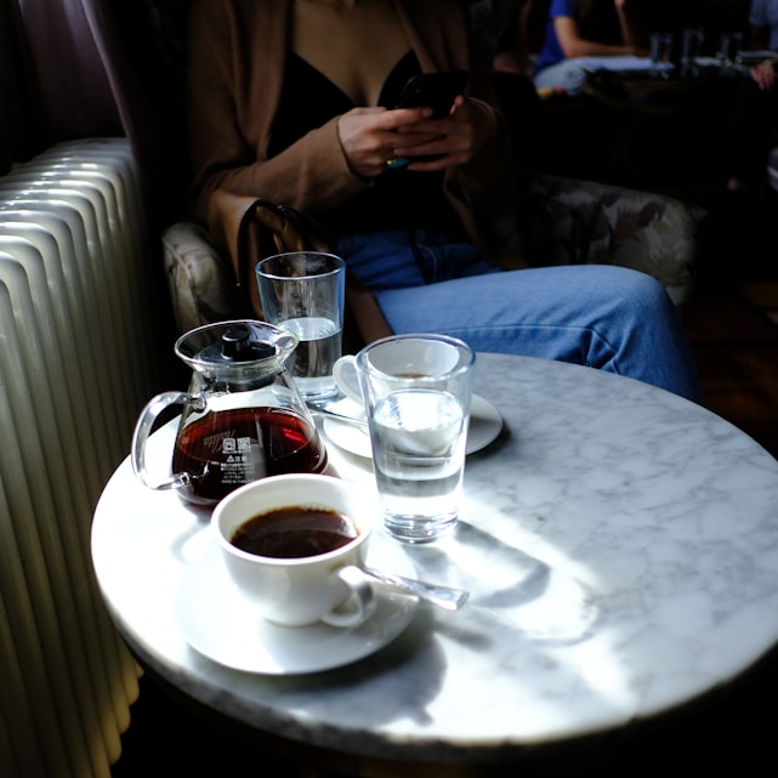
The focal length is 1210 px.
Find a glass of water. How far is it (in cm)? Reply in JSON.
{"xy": [416, 429], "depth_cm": 78.0}
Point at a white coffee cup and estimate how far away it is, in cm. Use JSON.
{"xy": [301, 574], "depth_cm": 68.7}
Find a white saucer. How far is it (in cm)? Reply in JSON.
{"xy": [276, 641], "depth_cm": 71.0}
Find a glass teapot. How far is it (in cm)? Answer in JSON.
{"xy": [231, 415], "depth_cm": 83.9}
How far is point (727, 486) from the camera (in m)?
0.867
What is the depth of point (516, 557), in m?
0.797
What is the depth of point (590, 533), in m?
0.819
